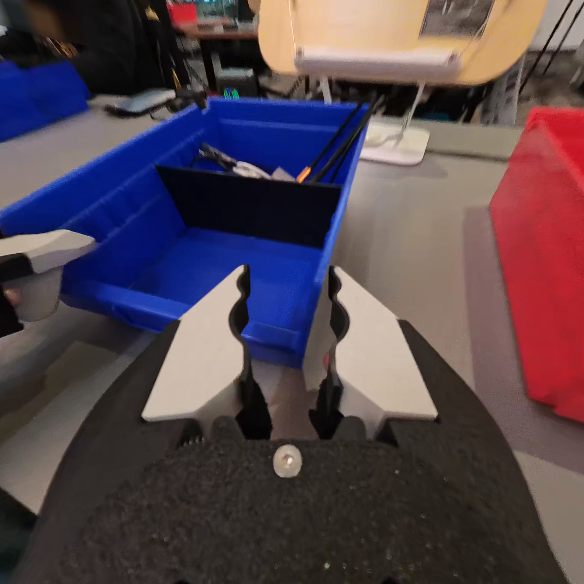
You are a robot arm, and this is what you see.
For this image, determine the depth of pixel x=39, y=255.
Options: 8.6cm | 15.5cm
15.5cm
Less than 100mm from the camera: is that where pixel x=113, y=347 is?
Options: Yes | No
No
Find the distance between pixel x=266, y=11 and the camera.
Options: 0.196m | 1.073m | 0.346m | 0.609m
0.346m
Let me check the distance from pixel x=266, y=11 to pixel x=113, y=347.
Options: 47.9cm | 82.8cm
47.9cm
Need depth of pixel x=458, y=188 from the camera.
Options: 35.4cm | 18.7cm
35.4cm
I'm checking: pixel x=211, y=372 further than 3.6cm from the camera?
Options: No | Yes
Yes
